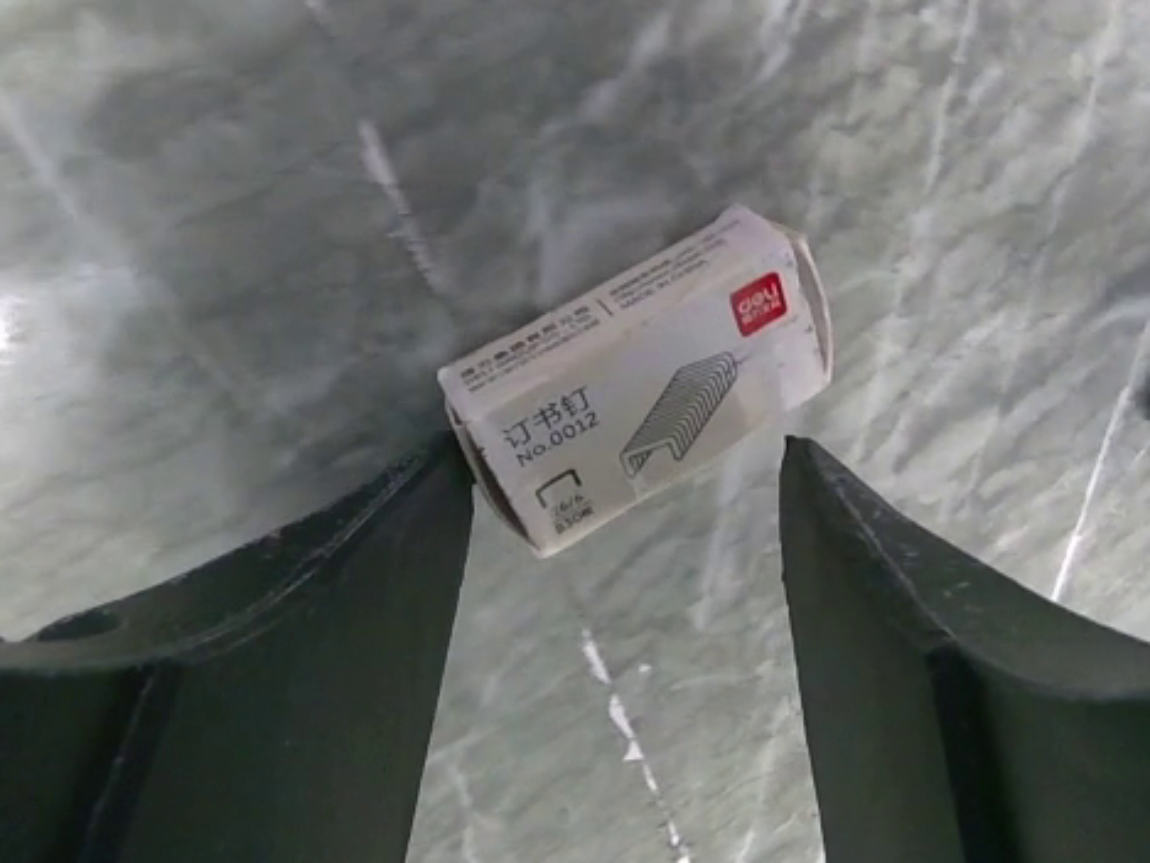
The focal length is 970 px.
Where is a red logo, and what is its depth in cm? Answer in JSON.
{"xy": [758, 306], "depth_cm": 14.4}
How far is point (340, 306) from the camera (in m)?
0.134
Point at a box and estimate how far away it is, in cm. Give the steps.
Pixel: (622, 392)
Opposite edges: (476, 473), (820, 282)
Apparent span = √((820 - 476)² + (473 - 282)²) = 393 px
Physical span ≈ 5.9 cm
Depth = focal length · physical span / apparent span = 970 · 5.9 / 393 = 14.6 cm
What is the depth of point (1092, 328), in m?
0.207
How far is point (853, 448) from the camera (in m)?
0.191
